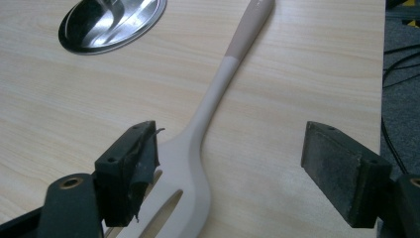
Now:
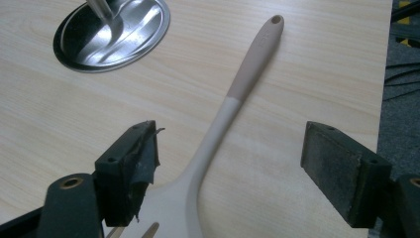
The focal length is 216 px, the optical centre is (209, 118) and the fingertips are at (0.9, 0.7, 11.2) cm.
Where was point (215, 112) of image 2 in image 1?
[213, 74]
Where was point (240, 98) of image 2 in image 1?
[238, 57]
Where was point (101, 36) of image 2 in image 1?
[104, 21]
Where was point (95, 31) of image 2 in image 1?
[97, 17]
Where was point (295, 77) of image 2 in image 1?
[292, 36]
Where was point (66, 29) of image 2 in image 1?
[70, 18]
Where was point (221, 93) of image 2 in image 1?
[218, 57]
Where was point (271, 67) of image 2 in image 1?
[268, 29]
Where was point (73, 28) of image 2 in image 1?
[76, 16]
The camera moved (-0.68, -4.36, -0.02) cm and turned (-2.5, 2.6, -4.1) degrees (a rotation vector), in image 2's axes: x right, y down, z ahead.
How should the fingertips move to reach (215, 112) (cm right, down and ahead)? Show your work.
Same point in image 1: (213, 74)
Lens distortion: small
With the camera's turn undone = (213, 74) rotated by (2.5, -2.6, 4.1) degrees = (207, 64)
Shift in y = 64 - 112 = -48 px
Pixels from centre = 64 - 118 = -54 px
Depth = (focal length * move down - pixels from centre * move ahead) / shift = (216 * (-4.36) - (-54) * (-0.02)) / (-48) = (-941.76 - 1.08) / (-48) = -942.84 / (-48) = 19.6 cm
Right of the camera = (x - centre x) * depth / focal length = (215 - 209) * 19.6 / 216 = 0.5 cm
Down from the camera = (y - centre y) * depth / focal length = (112 - 118) * 19.6 / 216 = -0.5 cm
Offset = (right, down, depth) - fingertips = (0.5, -0.5, 19.6) - (0.9, 0.7, 11.2) = (-0.4, -1.2, 8.4) cm
Between the fingers? no
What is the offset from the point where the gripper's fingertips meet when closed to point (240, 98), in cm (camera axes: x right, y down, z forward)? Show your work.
Same point in image 1: (238, 57)
Lens distortion: small
With the camera's turn undone = (238, 57) rotated by (2.5, -2.6, 4.1) degrees = (233, 49)
Shift in y = 49 - 98 = -49 px
Pixels from centre = 49 - 118 = -69 px
Depth = (focal length * move down - pixels from centre * move ahead) / shift = (216 * (-4.36) - (-69) * (-0.02)) / (-49) = (-941.76 - 1.38) / (-49) = -943.14 / (-49) = 19.2 cm
Right of the camera = (x - centre x) * depth / focal length = (240 - 209) * 19.2 / 216 = 2.8 cm
Down from the camera = (y - centre y) * depth / focal length = (98 - 118) * 19.2 / 216 = -1.8 cm
Offset = (right, down, depth) - fingertips = (2.8, -1.8, 19.2) - (0.9, 0.7, 11.2) = (1.9, -2.5, 8.0) cm
Between the fingers? no
